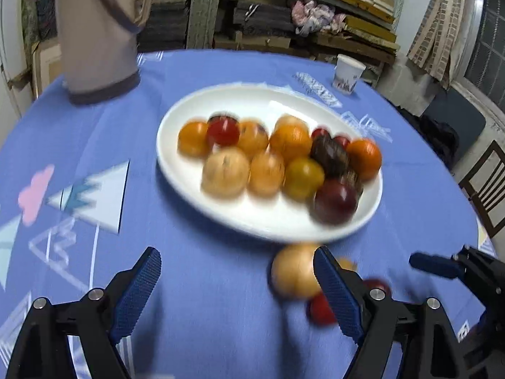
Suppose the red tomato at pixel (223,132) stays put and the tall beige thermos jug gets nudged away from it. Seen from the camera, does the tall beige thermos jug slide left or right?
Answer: Left.
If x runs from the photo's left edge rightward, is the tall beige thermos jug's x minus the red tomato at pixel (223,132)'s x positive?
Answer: No.
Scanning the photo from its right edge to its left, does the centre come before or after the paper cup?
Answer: After.
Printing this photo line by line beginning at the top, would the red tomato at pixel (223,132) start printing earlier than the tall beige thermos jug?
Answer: No.
